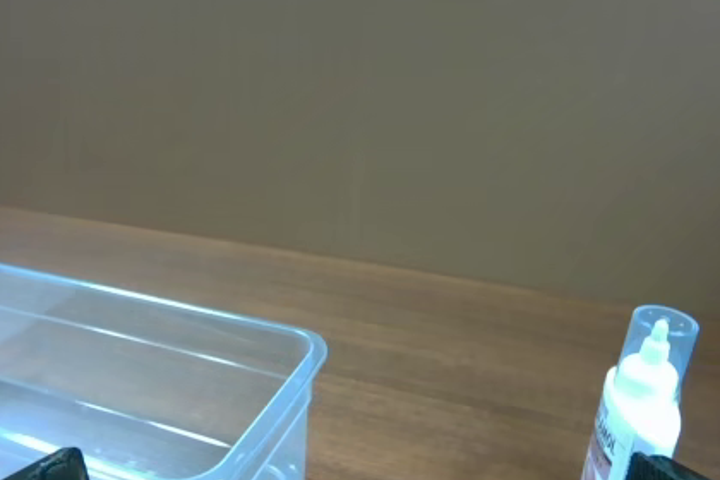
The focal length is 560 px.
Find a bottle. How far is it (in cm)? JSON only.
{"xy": [638, 422], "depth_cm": 26.6}
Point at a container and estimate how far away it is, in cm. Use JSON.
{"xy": [2, 362], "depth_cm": 40.5}
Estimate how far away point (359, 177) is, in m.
0.631
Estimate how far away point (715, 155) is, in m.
0.518
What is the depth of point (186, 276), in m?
0.610
